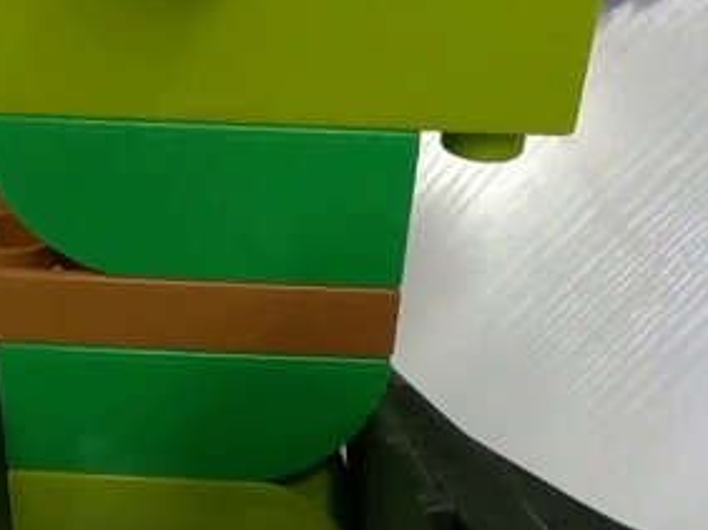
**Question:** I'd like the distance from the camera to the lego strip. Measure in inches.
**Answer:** 4.2 inches

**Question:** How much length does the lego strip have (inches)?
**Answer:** 1.8 inches

